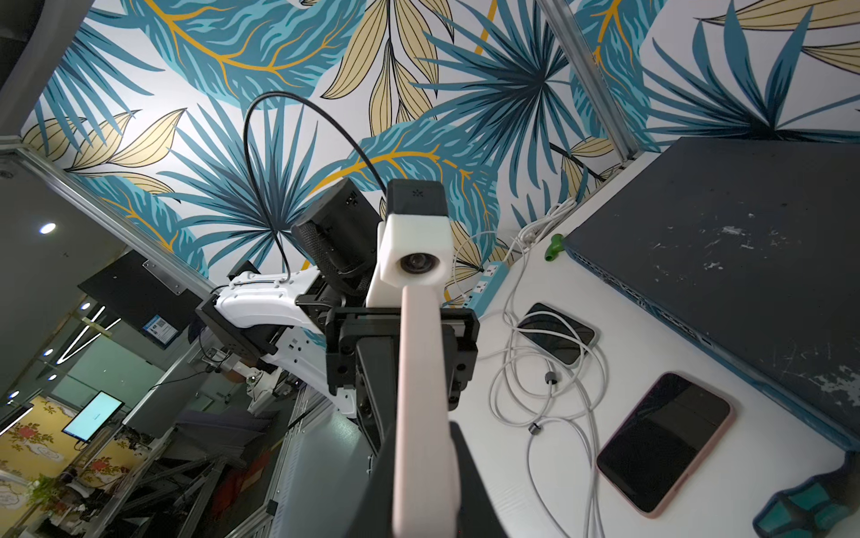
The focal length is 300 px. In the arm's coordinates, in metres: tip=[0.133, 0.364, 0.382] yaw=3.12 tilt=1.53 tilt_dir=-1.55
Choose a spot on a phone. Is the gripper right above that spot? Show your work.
Phone: pixel (676, 424)
Spot straight below the gripper: below the picture
Error right in the picture: about 0.080 m
Error up in the picture: about 0.160 m
Picture right, in the arm's axes = (cos(yaw), sin(yaw)) = (cos(3.12), sin(3.12)) = (-1.000, 0.022)
Picture up, in the arm's axes = (-sin(yaw), cos(yaw)) = (-0.022, -1.000)
Move = error right * picture right + error up * picture up = 0.080 * (-1.000, 0.022) + 0.160 * (-0.022, -1.000) = (-0.084, -0.158) m
Target = tip + move = (0.133, 0.364) + (-0.084, -0.158) = (0.049, 0.206) m
Length of the move = sqrt((-0.084)^2 + (-0.158)^2) = 0.179 m
Lined up (within 0.02 m)? 0.179 >= 0.02, so no
